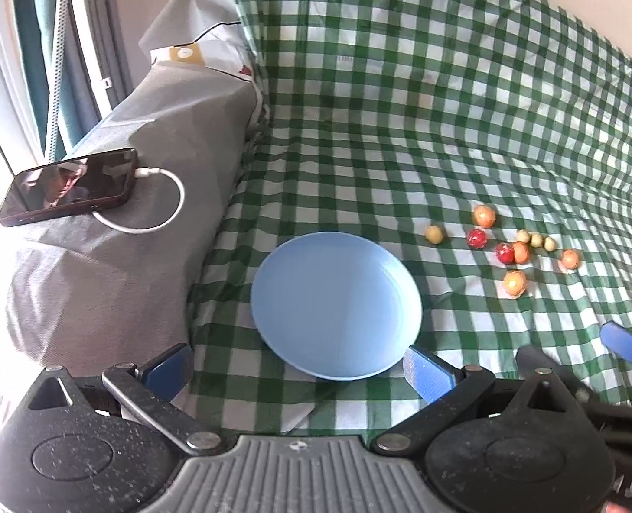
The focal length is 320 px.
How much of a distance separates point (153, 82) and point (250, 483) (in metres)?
0.50

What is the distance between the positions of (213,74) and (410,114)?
1.350 ft

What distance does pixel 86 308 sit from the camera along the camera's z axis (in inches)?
7.76

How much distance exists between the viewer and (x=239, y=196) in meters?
0.48

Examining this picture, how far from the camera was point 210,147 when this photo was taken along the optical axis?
37.4cm

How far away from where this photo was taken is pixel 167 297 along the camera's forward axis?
259 millimetres

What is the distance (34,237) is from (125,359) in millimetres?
138

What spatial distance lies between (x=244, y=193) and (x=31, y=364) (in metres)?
0.39

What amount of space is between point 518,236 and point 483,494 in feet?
1.82

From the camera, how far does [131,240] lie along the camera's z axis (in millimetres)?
244

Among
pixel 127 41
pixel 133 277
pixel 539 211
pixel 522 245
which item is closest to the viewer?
pixel 133 277

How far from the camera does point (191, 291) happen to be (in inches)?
14.01

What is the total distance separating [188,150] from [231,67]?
0.844ft

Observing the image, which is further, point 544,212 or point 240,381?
point 544,212

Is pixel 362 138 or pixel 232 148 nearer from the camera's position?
pixel 232 148

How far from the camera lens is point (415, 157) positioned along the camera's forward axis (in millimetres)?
595

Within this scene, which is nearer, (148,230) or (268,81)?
(148,230)

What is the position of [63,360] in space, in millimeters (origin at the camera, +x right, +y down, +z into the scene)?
(-181, 73, 169)

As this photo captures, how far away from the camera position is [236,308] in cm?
35.9

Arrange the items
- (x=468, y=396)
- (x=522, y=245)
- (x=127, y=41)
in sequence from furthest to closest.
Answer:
(x=127, y=41) > (x=522, y=245) > (x=468, y=396)

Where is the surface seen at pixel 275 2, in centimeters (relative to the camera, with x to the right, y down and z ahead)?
(-7.2, -50.5, 48.9)

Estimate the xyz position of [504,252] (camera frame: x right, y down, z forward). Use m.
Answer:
(0.296, -0.009, 0.444)

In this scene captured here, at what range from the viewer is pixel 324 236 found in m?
0.42
